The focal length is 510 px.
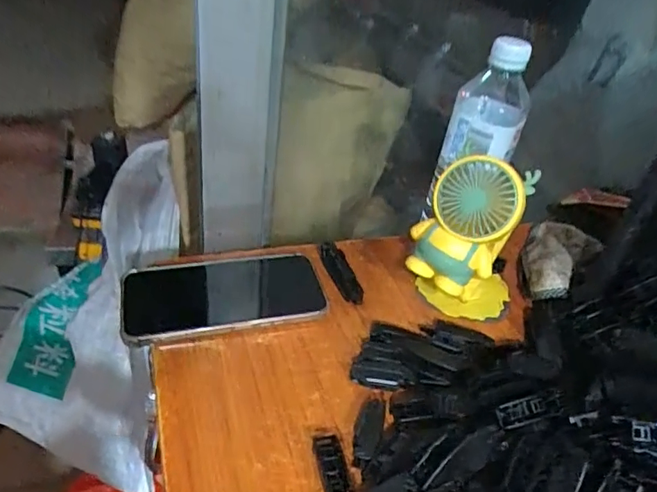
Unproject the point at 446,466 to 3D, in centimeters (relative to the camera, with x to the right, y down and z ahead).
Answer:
(7.5, 14.0, 32.3)

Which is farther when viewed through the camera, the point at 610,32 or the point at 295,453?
the point at 610,32

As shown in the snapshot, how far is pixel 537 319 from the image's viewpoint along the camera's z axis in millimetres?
445

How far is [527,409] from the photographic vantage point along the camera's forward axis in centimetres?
34.9

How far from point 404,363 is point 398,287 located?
0.357 ft

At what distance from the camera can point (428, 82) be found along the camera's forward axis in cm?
67.7

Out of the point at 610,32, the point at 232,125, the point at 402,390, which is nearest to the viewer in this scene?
the point at 402,390

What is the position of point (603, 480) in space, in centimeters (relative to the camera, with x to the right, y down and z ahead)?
(16.0, 13.7, 29.8)

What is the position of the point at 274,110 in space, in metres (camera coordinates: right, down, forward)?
(-0.062, -0.156, 0.588)

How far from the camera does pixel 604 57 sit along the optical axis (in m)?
0.901

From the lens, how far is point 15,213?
1.412m

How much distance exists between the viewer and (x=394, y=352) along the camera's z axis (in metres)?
0.401

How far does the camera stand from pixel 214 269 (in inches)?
18.08

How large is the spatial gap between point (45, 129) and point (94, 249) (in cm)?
80.1

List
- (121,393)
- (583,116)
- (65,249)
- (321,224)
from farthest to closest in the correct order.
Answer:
(65,249) → (583,116) → (321,224) → (121,393)

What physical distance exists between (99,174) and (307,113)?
54.7cm

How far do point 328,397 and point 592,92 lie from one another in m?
0.833

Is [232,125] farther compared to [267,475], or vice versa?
[232,125]

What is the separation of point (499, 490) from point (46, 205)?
59.60 inches

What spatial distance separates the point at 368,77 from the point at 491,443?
2.121 ft

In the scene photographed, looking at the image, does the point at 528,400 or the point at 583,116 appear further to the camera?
the point at 583,116

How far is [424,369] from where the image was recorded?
0.385 metres

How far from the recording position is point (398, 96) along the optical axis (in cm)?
75.4
